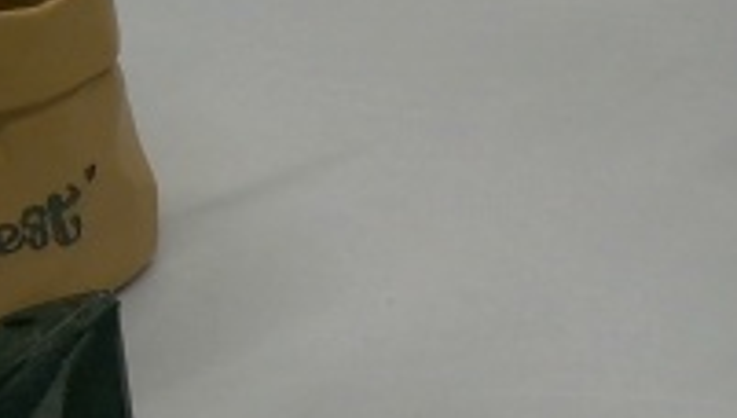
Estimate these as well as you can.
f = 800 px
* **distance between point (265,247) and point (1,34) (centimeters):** 8.8
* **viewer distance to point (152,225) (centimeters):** 20.9
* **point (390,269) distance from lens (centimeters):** 21.8
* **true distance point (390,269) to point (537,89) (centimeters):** 12.0
